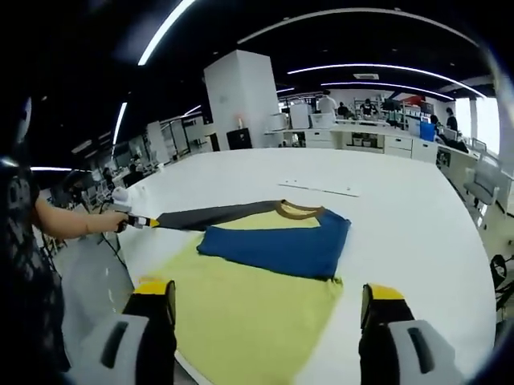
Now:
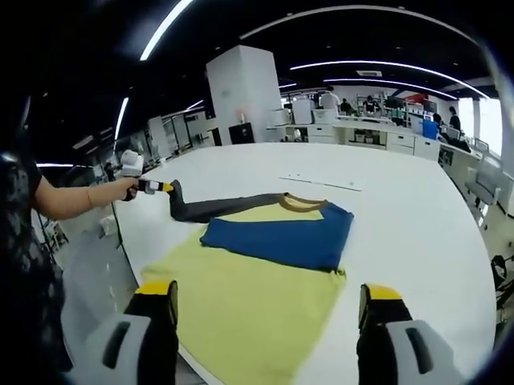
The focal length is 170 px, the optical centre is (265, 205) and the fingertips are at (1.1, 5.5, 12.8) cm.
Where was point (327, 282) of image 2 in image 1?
[324, 290]
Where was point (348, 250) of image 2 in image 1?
[345, 258]
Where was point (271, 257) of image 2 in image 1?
[267, 266]
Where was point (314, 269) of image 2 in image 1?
[310, 278]
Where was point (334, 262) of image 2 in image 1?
[331, 270]
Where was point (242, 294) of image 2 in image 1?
[239, 303]
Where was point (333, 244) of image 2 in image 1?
[330, 252]
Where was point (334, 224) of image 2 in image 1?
[331, 232]
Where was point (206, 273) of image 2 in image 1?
[203, 282]
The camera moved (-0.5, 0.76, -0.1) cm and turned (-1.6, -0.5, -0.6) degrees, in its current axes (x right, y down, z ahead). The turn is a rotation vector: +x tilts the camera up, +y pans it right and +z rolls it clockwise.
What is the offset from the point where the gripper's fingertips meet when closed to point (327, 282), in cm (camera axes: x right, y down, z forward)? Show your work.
Match in image 1: (324, 290)
Lens distortion: too large to triangulate
Depth by eye ≈ 24.2 cm
Right of the camera ≈ 10.1 cm
Down from the camera ≈ 12.3 cm
From the fingertips = (right, down, depth) − fingertips = (10.1, 12.3, 24.2) − (1.1, 5.5, 12.8) = (9.0, 6.8, 11.4) cm
Would the fingertips close on that exact spot? no
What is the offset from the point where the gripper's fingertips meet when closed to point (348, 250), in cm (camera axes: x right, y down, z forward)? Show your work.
Match in image 1: (345, 258)
Lens distortion: too large to triangulate
Depth by eye ≈ 28.9 cm
Right of the camera ≈ 15.7 cm
Down from the camera ≈ 8.5 cm
From the fingertips = (right, down, depth) − fingertips = (15.7, 8.5, 28.9) − (1.1, 5.5, 12.8) = (14.6, 3.0, 16.1) cm
Would the fingertips close on that exact spot? no
